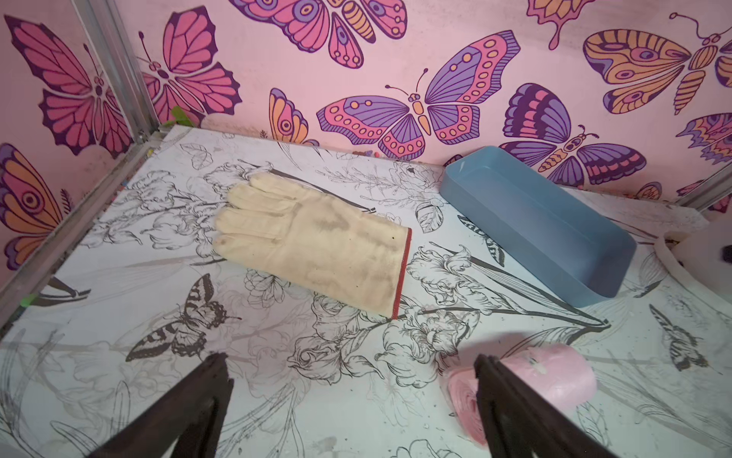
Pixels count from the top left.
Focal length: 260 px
From the camera's view, to reach the pink roll at (x=550, y=368), which way must the cream work glove at (x=293, y=233) travel horizontally?
=> Right
To get to the pink roll at (x=550, y=368), does the cream work glove at (x=293, y=233) need to travel up or down in the frame?
=> Down
